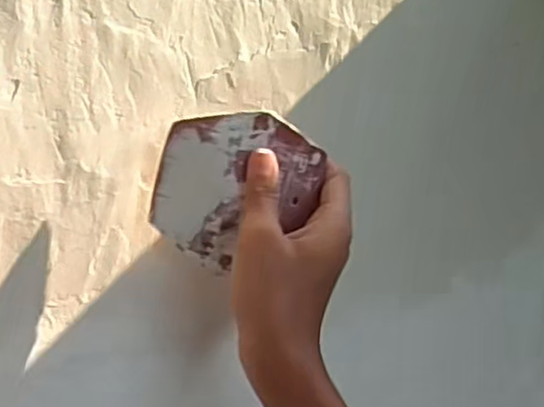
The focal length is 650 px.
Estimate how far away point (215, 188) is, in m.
0.39
